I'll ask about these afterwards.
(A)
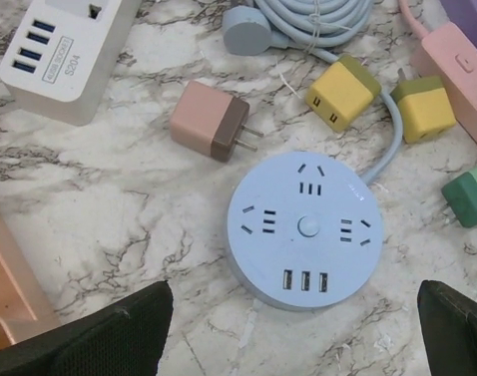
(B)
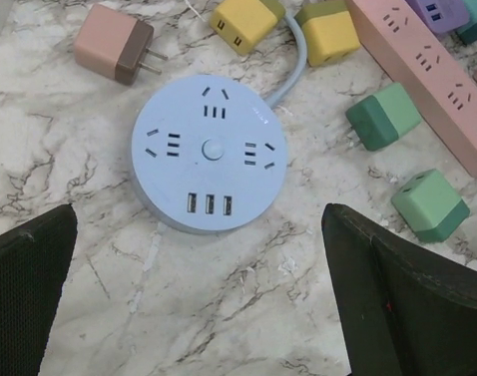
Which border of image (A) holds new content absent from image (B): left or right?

left

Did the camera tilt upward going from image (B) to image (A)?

yes

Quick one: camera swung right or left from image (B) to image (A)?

left

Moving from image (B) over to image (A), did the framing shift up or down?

up

